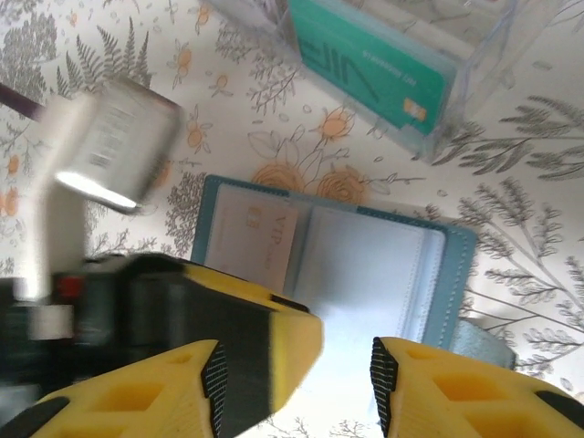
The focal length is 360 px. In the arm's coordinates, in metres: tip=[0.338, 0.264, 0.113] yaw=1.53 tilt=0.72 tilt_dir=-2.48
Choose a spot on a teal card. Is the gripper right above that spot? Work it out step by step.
Teal card: at (365, 74)
Where the gripper would land: (387, 306)
Gap right in the picture ≈ 0.000 m
Gap up in the picture ≈ 0.104 m
Picture right, in the arm's axes = (cos(yaw), sin(yaw)) = (cos(1.53), sin(1.53)) = (0.041, 0.999)
Picture up, in the arm's axes = (-sin(yaw), cos(yaw)) = (-0.999, 0.041)
Move = gap right × picture right + gap up × picture up = 0.000 × (0.041, 0.999) + 0.104 × (-0.999, 0.041) = (-0.104, 0.004) m
Target = tip + move = (0.338, 0.264) + (-0.104, 0.004) = (0.234, 0.268) m
Distance to move = √((-0.104)² + 0.004²) = 0.104 m
Lined up (within 0.02 m)? 0.104 ≥ 0.02, so no
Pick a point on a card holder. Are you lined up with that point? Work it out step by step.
Card holder: at (365, 265)
Where the gripper would land: (387, 306)
Gap right in the picture ≈ -0.011 m
Gap up in the picture ≈ 0.020 m
Picture right, in the arm's axes = (cos(yaw), sin(yaw)) = (cos(1.53), sin(1.53)) = (0.041, 0.999)
Picture up, in the arm's axes = (-sin(yaw), cos(yaw)) = (-0.999, 0.041)
Move = gap right × picture right + gap up × picture up = -0.011 × (0.041, 0.999) + 0.020 × (-0.999, 0.041) = (-0.020, -0.010) m
Target = tip + move = (0.338, 0.264) + (-0.020, -0.010) = (0.318, 0.254) m
Distance to move = √((-0.020)² + (-0.010)²) = 0.022 m
Lined up (within 0.02 m)? 0.022 ≥ 0.02, so no
